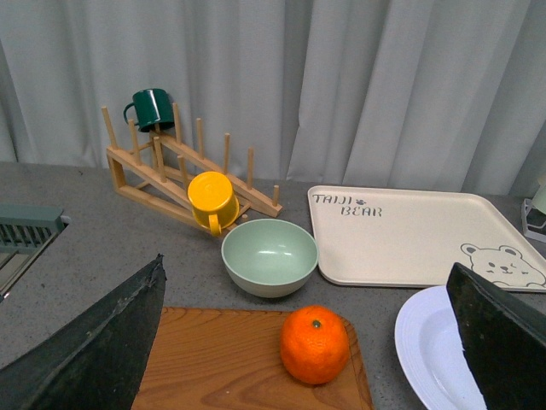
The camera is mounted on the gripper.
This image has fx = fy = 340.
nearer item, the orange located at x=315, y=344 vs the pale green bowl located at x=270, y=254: The orange
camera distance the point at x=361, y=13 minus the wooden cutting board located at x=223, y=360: 20.0 cm
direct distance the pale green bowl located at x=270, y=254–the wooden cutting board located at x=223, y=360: 18.5 cm
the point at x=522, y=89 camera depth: 65.0 cm
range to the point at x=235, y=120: 69.1 cm
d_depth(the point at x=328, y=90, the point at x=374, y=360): 23.4 cm
